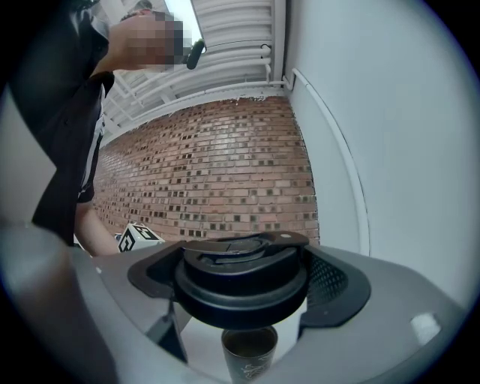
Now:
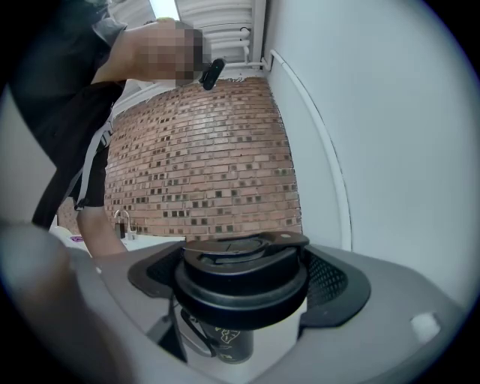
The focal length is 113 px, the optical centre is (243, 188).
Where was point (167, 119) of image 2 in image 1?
[189, 136]
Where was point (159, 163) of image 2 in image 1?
[179, 181]
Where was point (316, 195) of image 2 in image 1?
[338, 229]
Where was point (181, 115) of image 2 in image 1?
[203, 134]
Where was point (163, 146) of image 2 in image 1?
[185, 164]
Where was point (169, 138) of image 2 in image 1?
[190, 156]
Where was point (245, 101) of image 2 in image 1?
[267, 122]
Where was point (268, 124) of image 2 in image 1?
[290, 147]
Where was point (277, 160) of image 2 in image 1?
[299, 186]
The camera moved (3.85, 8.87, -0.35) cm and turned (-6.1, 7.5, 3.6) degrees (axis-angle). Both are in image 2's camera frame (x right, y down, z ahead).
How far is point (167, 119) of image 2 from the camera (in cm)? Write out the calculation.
Same point in image 1: (189, 136)
Lens distortion: too large to triangulate
Estimated depth ≈ 88.7 cm
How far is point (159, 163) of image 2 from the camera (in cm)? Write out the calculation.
Same point in image 1: (179, 181)
Lens distortion: too large to triangulate
Estimated depth ≈ 80.6 cm
